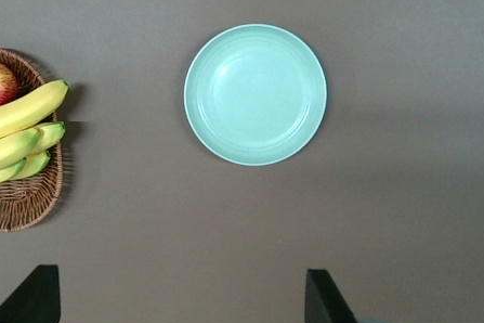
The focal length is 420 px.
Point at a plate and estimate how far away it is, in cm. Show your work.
Location: (254, 86)
Opposite edges: (184, 94), (326, 94)
Size in the image = 326 − 184 = 142 px
Physical size ≈ 19.9 cm
Distance from the camera = focal length × physical size / size in the image = 420 × 19.9 / 142 = 58.9 cm
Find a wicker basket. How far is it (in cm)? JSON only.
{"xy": [9, 205], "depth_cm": 65.9}
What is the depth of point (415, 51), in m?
0.587
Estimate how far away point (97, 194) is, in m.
0.657
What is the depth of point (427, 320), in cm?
65.1
